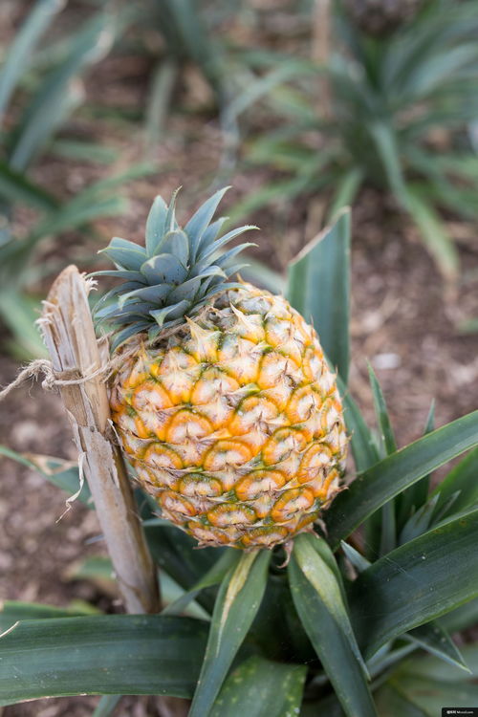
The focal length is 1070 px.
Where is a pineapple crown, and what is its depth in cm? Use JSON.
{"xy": [167, 271], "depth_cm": 67.5}
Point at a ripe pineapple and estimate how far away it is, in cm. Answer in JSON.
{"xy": [219, 387], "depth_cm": 65.3}
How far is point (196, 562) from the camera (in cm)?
81.9
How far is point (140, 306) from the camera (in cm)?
68.8
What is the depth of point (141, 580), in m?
0.772
